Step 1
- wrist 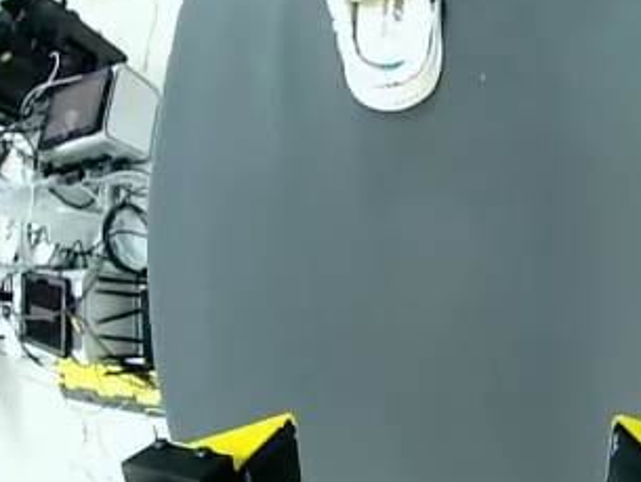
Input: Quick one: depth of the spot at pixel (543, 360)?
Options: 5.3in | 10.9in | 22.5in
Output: 10.9in
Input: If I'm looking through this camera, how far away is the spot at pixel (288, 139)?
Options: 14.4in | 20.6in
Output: 14.4in
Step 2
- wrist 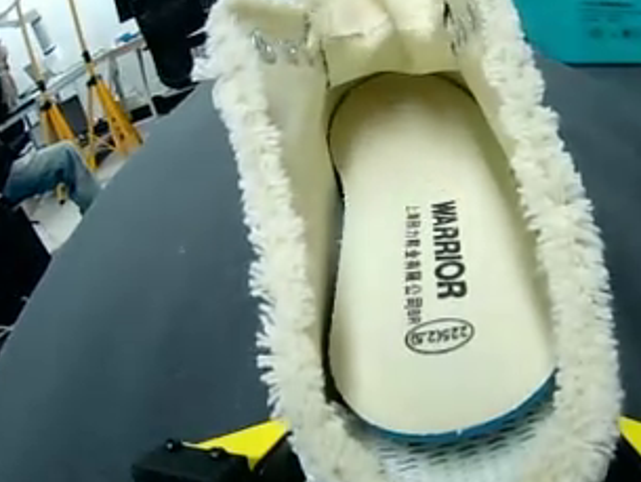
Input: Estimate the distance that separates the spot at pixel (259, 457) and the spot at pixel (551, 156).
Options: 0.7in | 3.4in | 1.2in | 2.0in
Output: 3.4in
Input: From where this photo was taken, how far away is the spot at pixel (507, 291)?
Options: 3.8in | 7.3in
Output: 3.8in
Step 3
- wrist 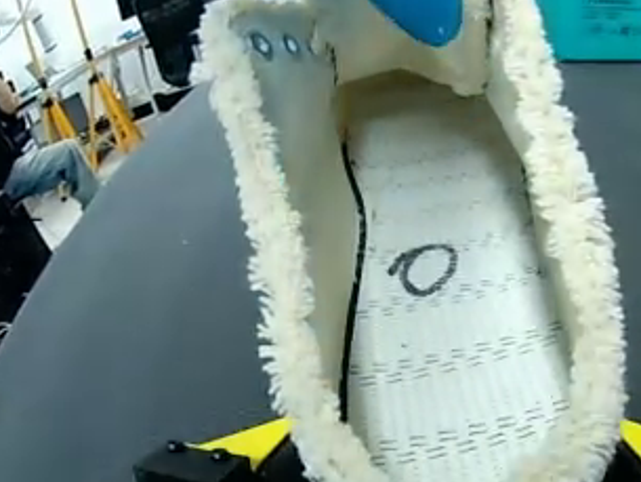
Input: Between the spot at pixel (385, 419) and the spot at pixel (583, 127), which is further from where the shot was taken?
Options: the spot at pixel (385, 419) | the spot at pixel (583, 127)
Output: the spot at pixel (583, 127)
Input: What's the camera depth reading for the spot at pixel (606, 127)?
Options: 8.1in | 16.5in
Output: 8.1in
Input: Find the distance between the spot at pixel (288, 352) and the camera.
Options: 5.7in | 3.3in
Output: 3.3in
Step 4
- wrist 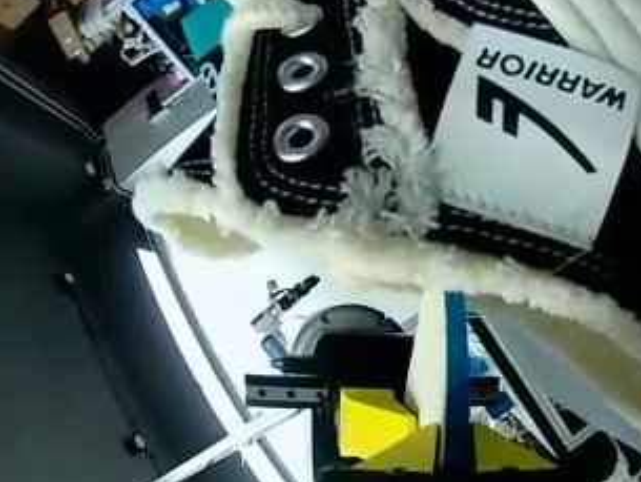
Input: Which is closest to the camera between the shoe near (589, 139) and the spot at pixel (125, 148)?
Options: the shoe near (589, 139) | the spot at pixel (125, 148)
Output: the shoe near (589, 139)
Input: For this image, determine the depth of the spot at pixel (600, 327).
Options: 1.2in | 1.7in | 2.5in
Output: 2.5in
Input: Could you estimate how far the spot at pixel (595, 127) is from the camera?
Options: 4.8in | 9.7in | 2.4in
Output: 2.4in
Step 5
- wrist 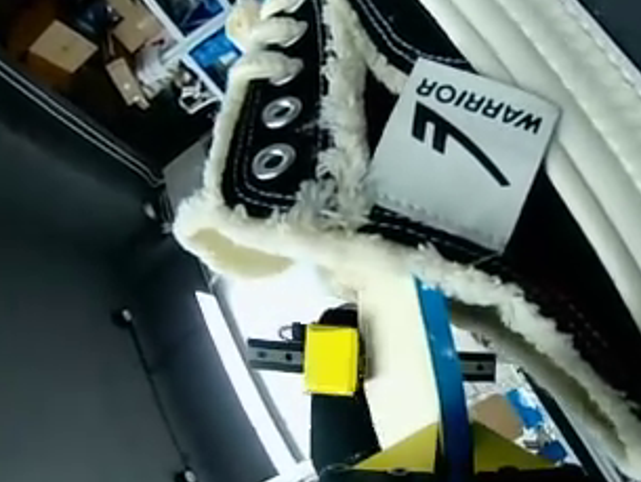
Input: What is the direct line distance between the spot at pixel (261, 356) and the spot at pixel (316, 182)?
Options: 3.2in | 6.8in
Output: 6.8in
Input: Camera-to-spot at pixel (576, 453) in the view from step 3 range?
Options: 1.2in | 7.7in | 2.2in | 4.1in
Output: 2.2in
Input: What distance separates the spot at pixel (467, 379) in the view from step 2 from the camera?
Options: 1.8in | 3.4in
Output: 3.4in
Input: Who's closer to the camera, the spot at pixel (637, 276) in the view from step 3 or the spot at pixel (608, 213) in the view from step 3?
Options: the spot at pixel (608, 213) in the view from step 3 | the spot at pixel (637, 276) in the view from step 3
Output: the spot at pixel (637, 276) in the view from step 3
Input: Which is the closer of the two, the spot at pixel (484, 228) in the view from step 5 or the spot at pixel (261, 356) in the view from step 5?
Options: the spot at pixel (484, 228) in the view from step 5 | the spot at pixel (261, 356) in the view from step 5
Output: the spot at pixel (484, 228) in the view from step 5
